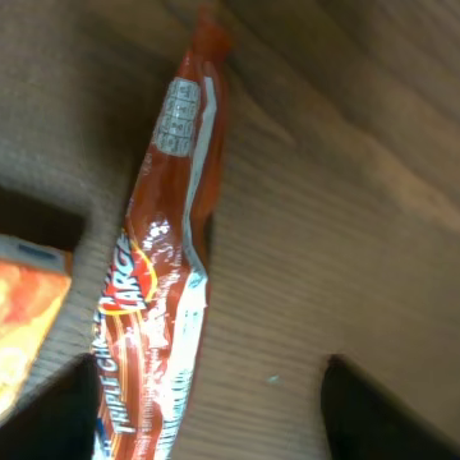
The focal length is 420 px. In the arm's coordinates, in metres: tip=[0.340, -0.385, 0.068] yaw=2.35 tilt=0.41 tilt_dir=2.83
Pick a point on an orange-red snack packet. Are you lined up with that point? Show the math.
Orange-red snack packet: pixel (153, 302)
Going straight down, the gripper lands at: (164, 316)
Gap right in the picture ≈ -0.002 m
Gap up in the picture ≈ 0.005 m
Picture right, in the arm's axes = (cos(yaw), sin(yaw)) = (cos(2.35), sin(2.35)) = (-0.703, 0.711)
Picture up, in the arm's axes = (-sin(yaw), cos(yaw)) = (-0.711, -0.703)
Move = gap right × picture right + gap up × picture up = -0.002 × (-0.703, 0.711) + 0.005 × (-0.711, -0.703) = (-0.002, -0.005) m
New position = tip + move = (0.340, -0.385) + (-0.002, -0.005) = (0.338, -0.390) m
Distance to move = √((-0.002)² + (-0.005)²) = 0.005 m
Lined up (within 0.02 m)? 0.005 < 0.02, so yes
